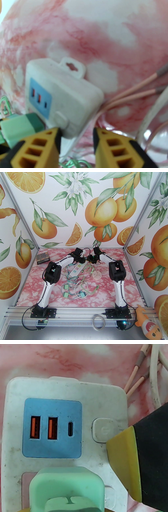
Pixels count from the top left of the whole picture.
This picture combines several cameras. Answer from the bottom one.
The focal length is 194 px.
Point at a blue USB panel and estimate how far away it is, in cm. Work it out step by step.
Location: (52, 428)
Edges: (51, 458), (53, 399)
Span in pixels = √((53 − 51)² + (458 − 399)²) = 59 px
Real span ≈ 3.3 cm
Distance = focal length × real span / span in pixels = 194 × 3.3 / 59 = 10.9 cm
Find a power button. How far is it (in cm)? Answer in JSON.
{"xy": [102, 430], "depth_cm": 11.3}
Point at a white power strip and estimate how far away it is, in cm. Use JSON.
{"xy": [60, 392], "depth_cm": 11.3}
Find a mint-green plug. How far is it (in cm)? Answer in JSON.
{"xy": [65, 492], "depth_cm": 6.2}
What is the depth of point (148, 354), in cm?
16.8
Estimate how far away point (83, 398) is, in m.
0.115
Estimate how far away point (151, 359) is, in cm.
15.8
